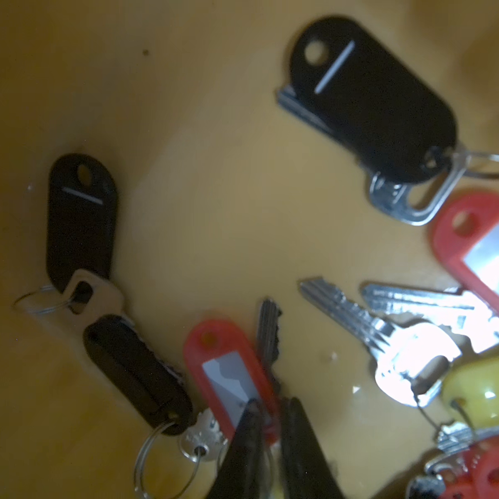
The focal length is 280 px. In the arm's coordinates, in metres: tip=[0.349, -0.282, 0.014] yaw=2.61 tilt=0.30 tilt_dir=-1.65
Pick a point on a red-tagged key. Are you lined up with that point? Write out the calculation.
Red-tagged key: at (492, 248)
Spot straight below the gripper: (272, 410)
Offset right in the picture ≈ 0.060 m
Offset up in the picture ≈ 0.053 m
Picture right, in the arm's axes = (cos(yaw), sin(yaw)) = (cos(2.61), sin(2.61)) = (-0.862, 0.507)
Picture up, in the arm's axes = (-sin(yaw), cos(yaw)) = (-0.507, -0.862)
Move = offset right · picture right + offset up · picture up = 0.060 · (-0.862, 0.507) + 0.053 · (-0.507, -0.862) = (-0.079, -0.015) m
New position = tip + move = (0.349, -0.282) + (-0.079, -0.015) = (0.270, -0.297) m
Distance to move = √((-0.079)² + (-0.015)²) = 0.080 m
Lined up (within 0.02 m)? 0.080 ≥ 0.02, so no
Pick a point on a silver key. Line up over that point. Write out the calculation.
Silver key: at (415, 347)
Spot straight below the gripper: (272, 410)
Offset right in the picture ≈ 0.045 m
Offset up in the picture ≈ 0.023 m
Picture right, in the arm's axes = (cos(yaw), sin(yaw)) = (cos(2.61), sin(2.61)) = (-0.862, 0.507)
Picture up, in the arm's axes = (-sin(yaw), cos(yaw)) = (-0.507, -0.862)
Move = offset right · picture right + offset up · picture up = 0.045 · (-0.862, 0.507) + 0.023 · (-0.507, -0.862) = (-0.050, 0.003) m
New position = tip + move = (0.349, -0.282) + (-0.050, 0.003) = (0.299, -0.279) m
Distance to move = √((-0.050)² + 0.003²) = 0.050 m
Lined up before moving (within 0.02 m)? 0.050 ≥ 0.02, so no
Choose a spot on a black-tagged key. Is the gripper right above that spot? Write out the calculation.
Black-tagged key: at (381, 111)
Spot straight below the gripper: (272, 410)
Offset right in the picture ≈ 0.029 m
Offset up in the picture ≈ 0.087 m
Picture right, in the arm's axes = (cos(yaw), sin(yaw)) = (cos(2.61), sin(2.61)) = (-0.862, 0.507)
Picture up, in the arm's axes = (-sin(yaw), cos(yaw)) = (-0.507, -0.862)
Move = offset right · picture right + offset up · picture up = 0.029 · (-0.862, 0.507) + 0.087 · (-0.507, -0.862) = (-0.069, -0.060) m
New position = tip + move = (0.349, -0.282) + (-0.069, -0.060) = (0.280, -0.342) m
Distance to move = √((-0.069)² + (-0.060)²) = 0.091 m
Lined up (within 0.02 m)? 0.091 ≥ 0.02, so no
